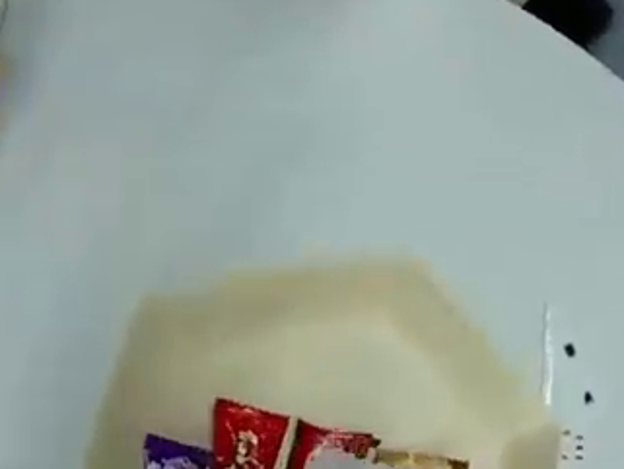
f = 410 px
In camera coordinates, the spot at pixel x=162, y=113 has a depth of 0.231 meters.
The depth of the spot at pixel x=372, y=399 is 0.171 meters.
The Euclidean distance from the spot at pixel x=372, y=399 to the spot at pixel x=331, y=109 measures 0.178 meters.
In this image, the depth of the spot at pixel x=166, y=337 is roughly 0.172 meters.
